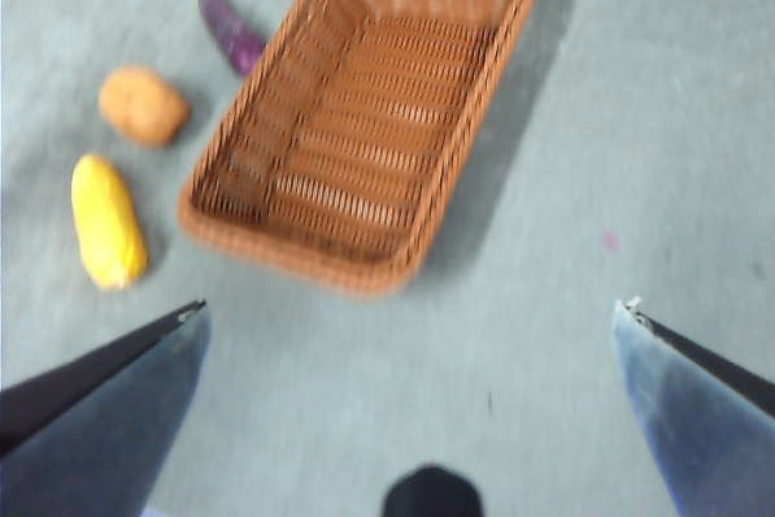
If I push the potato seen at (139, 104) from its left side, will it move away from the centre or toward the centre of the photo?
Toward the centre

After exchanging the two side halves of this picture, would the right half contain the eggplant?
Yes

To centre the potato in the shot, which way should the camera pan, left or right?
Left

